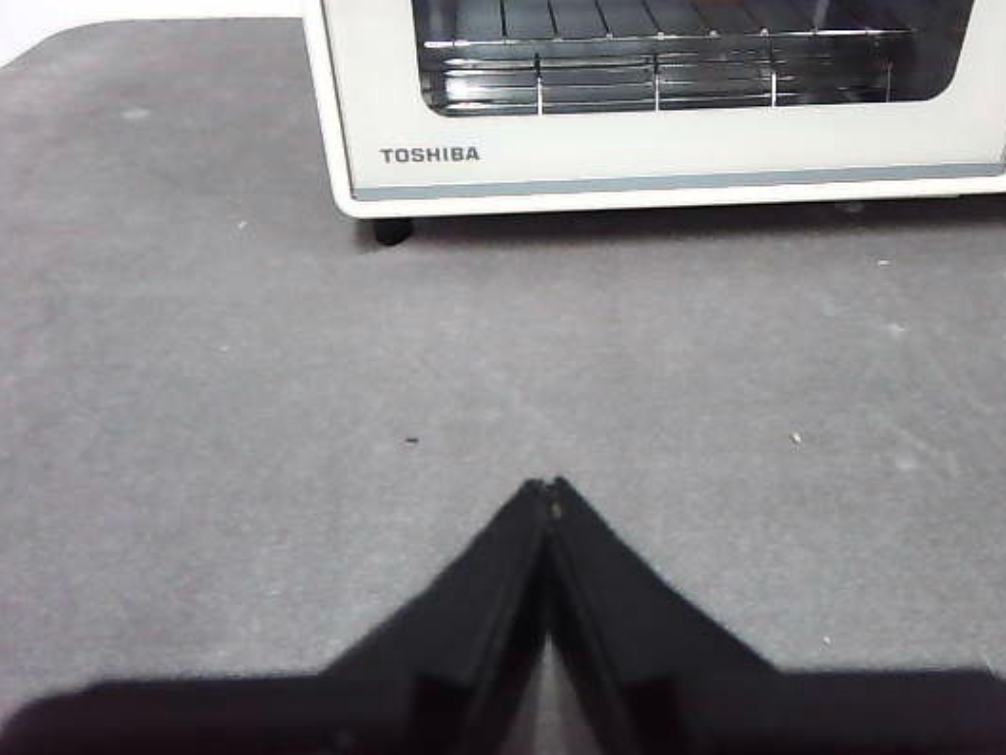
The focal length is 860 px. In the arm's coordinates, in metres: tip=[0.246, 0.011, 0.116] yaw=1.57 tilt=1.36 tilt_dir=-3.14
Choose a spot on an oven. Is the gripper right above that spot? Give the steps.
Oven: at (683, 156)
Where the gripper would land: below the picture
Error right in the picture ≈ 0.060 m
Error up in the picture ≈ 0.270 m
Picture right, in the arm's axes = (cos(yaw), sin(yaw)) = (cos(1.57), sin(1.57)) = (0.001, 1.000)
Picture up, in the arm's axes = (-sin(yaw), cos(yaw)) = (-1.000, 0.001)
Move = error right × picture right + error up × picture up = 0.060 × (0.001, 1.000) + 0.270 × (-1.000, 0.001) = (-0.270, 0.060) m
Target = tip + move = (0.246, 0.011) + (-0.270, 0.060) = (-0.024, 0.071) m
Distance to move = √((-0.270)² + 0.060²) = 0.277 m
Lined up (within 0.02 m)? 0.277 ≥ 0.02, so no
